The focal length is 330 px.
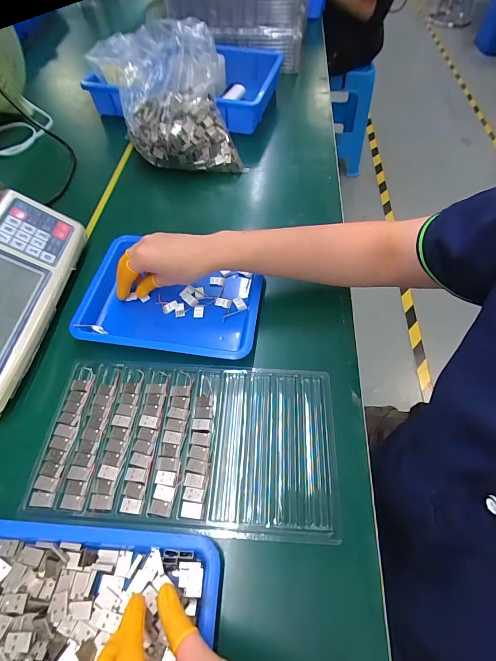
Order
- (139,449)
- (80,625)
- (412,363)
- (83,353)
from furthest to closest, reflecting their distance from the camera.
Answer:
(412,363) → (83,353) → (139,449) → (80,625)

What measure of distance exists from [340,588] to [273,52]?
0.958 m

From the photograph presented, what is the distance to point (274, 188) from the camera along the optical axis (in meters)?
0.595

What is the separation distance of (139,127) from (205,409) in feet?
1.625

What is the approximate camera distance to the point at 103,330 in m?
0.407

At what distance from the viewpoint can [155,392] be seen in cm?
36.3

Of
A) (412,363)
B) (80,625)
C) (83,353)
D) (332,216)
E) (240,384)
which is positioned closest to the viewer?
(80,625)

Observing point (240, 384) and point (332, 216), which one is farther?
point (332, 216)

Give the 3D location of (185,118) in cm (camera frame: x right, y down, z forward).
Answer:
(-9.8, -33.2, 51.9)

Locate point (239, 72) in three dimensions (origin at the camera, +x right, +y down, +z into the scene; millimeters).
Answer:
(-20, -595, 765)

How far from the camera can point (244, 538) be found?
0.299 meters

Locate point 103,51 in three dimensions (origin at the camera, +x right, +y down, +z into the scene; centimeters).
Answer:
(-28.0, -54.0, 63.9)

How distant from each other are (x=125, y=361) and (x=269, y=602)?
0.898 feet

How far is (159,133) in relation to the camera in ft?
1.788

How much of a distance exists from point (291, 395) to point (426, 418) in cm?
13.6

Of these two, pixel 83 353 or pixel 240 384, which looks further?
pixel 83 353

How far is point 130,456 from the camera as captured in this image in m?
0.329

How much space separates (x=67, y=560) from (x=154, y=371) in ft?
0.600

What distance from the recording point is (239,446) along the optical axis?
342mm

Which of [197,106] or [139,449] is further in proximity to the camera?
[197,106]

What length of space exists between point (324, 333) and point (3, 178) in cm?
75.9

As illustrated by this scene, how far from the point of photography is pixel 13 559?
0.911ft

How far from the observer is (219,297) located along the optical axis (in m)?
0.437
